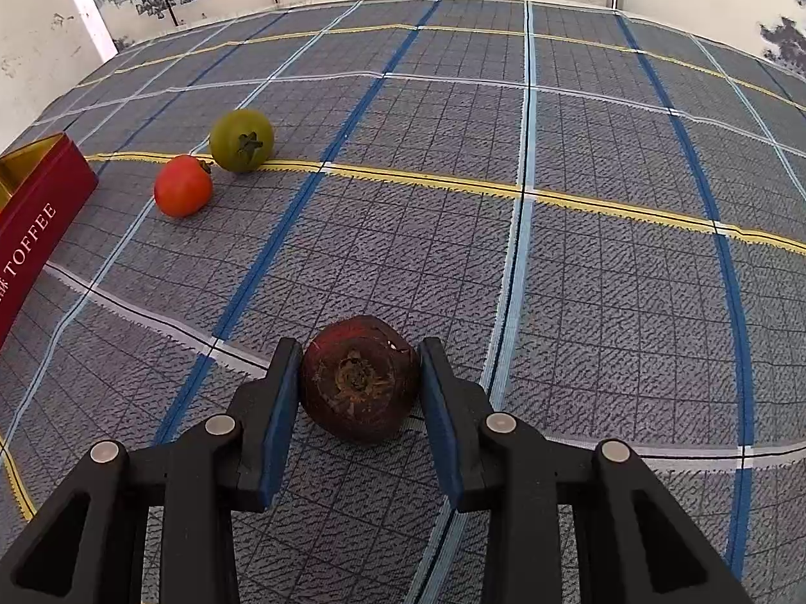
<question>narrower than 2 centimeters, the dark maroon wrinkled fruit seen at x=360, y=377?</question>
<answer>no</answer>
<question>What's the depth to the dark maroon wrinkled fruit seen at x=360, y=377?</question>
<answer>The distance from the camera to the dark maroon wrinkled fruit seen at x=360, y=377 is 10.4 centimeters.</answer>
